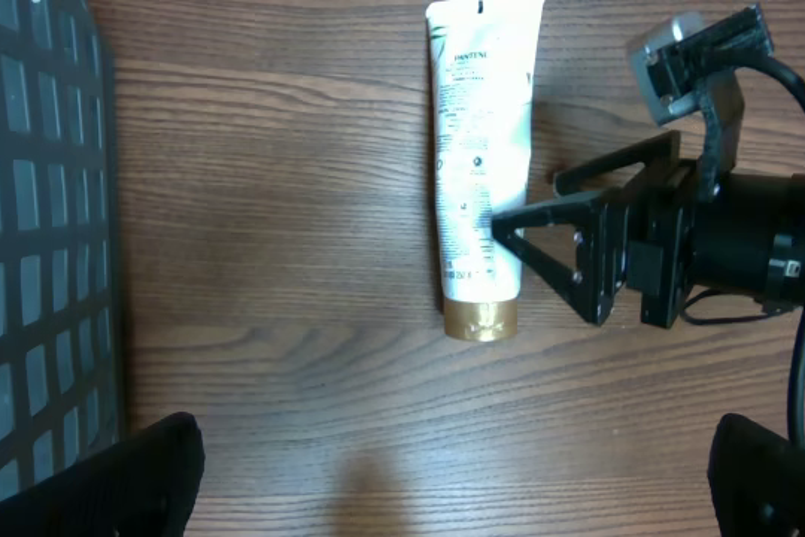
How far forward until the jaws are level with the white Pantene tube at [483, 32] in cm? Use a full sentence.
To be level with the white Pantene tube at [483, 32], the gripper must still advance 24.3 cm.

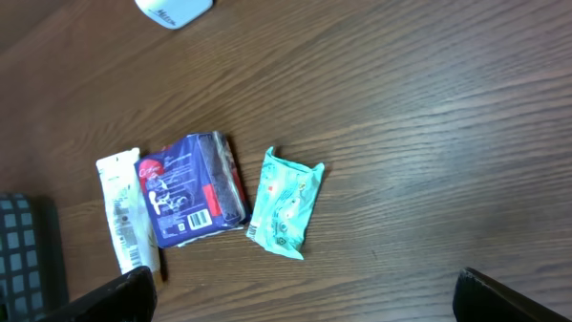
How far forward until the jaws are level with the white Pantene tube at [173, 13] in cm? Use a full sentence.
To be level with the white Pantene tube at [173, 13], the gripper must still advance 39.9 cm.

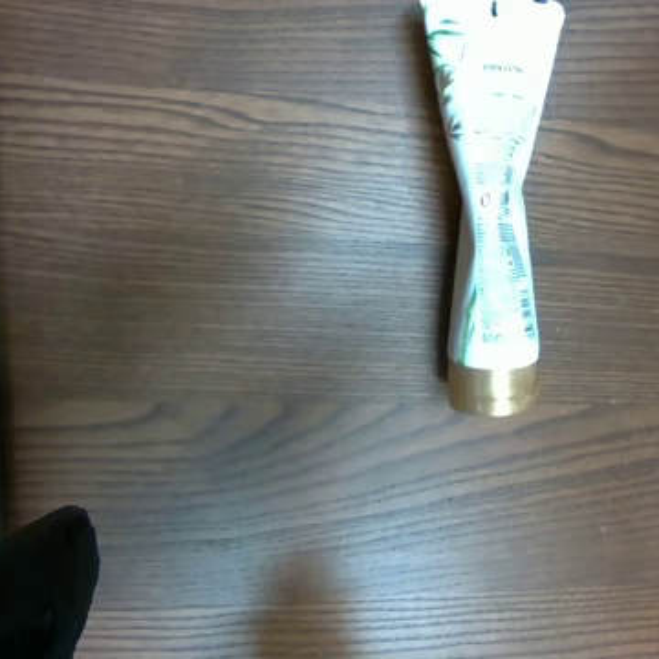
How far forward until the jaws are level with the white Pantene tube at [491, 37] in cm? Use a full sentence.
To be level with the white Pantene tube at [491, 37], the gripper must still advance 24.5 cm.

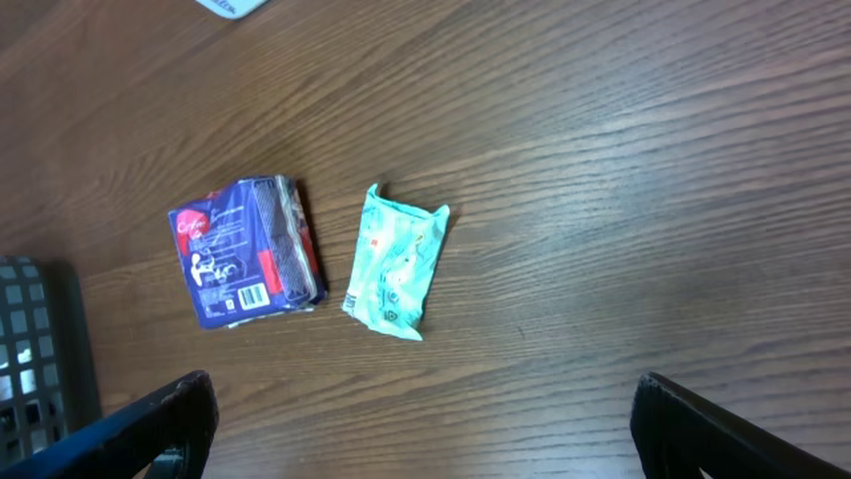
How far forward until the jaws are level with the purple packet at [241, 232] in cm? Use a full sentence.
To be level with the purple packet at [241, 232], the gripper must still advance 27.0 cm.

